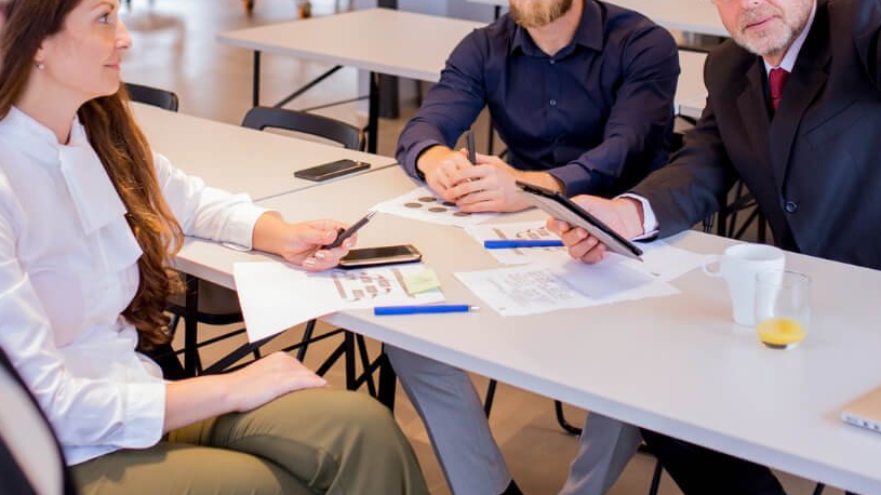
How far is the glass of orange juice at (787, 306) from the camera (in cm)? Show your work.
Edges: (807, 277), (770, 348)
Physical span parallel to the image plane ~ 12.6 cm
Span in pixels = sqrt((807 - 770)**2 + (348 - 277)**2) = 80 px
Focal length ~ 1370 px
Distance from the camera = focal length * physical span / span in pixels = 1370 * 12.6 / 80 = 215.8 cm
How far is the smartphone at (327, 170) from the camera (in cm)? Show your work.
Edges: (301, 179), (366, 161)
Physical span parallel to the image plane ~ 16.4 cm
Span in pixels = sqrt((366 - 301)**2 + (179 - 161)**2) = 67 px
Distance from the camera = focal length * physical span / span in pixels = 1370 * 16.4 / 67 = 335.3 cm
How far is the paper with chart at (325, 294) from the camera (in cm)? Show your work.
Edges: (242, 316), (436, 274)
Physical span parallel to the image plane ~ 35.6 cm
Span in pixels = sqrt((436 - 242)**2 + (316 - 274)**2) = 198 px
Distance from the camera = focal length * physical span / span in pixels = 1370 * 35.6 / 198 = 246.3 cm
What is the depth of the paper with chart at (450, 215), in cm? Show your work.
Edges: (371, 209), (539, 217)
Physical span parallel to the image plane ~ 36.5 cm
Span in pixels = sqrt((539 - 371)**2 + (217 - 209)**2) = 168 px
Distance from the camera = focal length * physical span / span in pixels = 1370 * 36.5 / 168 = 297.6 cm
